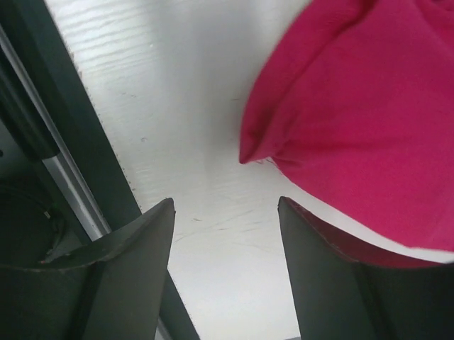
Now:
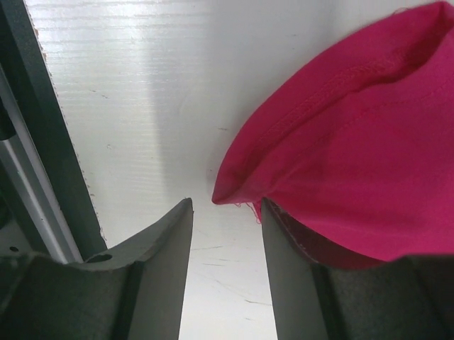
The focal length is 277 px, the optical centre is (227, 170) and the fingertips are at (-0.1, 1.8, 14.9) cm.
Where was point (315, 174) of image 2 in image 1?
[316, 118]
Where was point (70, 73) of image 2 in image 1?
[103, 83]
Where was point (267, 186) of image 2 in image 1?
[281, 138]
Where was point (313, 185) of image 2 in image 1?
[317, 126]
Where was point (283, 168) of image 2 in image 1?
[290, 117]
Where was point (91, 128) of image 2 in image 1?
[125, 127]
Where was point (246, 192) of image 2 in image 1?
[265, 146]
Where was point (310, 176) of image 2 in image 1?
[313, 118]
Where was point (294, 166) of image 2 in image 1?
[299, 112]
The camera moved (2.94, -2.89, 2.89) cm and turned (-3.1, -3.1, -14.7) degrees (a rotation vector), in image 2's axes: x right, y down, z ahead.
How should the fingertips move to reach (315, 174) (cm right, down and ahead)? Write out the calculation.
Match in image 1: (316, 118)
Lens distortion: small
Corrected for the turn = (316, 118) rotated by (3.1, 3.1, 14.7) degrees = (346, 128)
Disparity in y = 128 - 174 = -46 px
Pixels from centre = 128 - 170 = -42 px
Depth = (focal length * move down - pixels from centre * move ahead) / disparity = (277 * (-2.89) - (-42) * 2.89) / (-46) = (-800.53 - (-121.38)) / (-46) = -679.15 / (-46) = 14.8 cm
Right of the camera = (x - centre x) * depth / focal length = (315 - 227) * 14.8 / 277 = 4.7 cm
Down from the camera = (y - centre y) * depth / focal length = (174 - 170) * 14.8 / 277 = 0.2 cm
From the fingertips = (right, down, depth) - fingertips = (4.7, 0.2, 14.8) - (-0.1, 1.8, 14.9) = (4.8, -1.6, -0.1) cm
Between the fingers? maybe
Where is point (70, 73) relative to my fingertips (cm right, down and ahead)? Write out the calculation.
Match in image 1: (103, 83)
Lens distortion: small
Corrected for the turn = (103, 83) rotated by (3.1, 3.1, 14.7) degrees = (146, 41)
Disparity in x = 146 - 70 = 76 px
Pixels from centre = 146 - 227 = -81 px
Depth = (focal length * move right - pixels from centre * move ahead) / disparity = (277 * 2.94 - (-81) * 2.89) / 76 = (814.38 - (-234.09)) / 76 = 1048.47 / 76 = 13.8 cm
Right of the camera = (x - centre x) * depth / focal length = (70 - 227) * 13.8 / 277 = -7.8 cm
Down from the camera = (y - centre y) * depth / focal length = (73 - 170) * 13.8 / 277 = -4.8 cm
From the fingertips = (right, down, depth) - fingertips = (-7.8, -4.8, 13.8) - (-0.1, 1.8, 14.9) = (-7.7, -6.6, -1.1) cm
Between the fingers? no
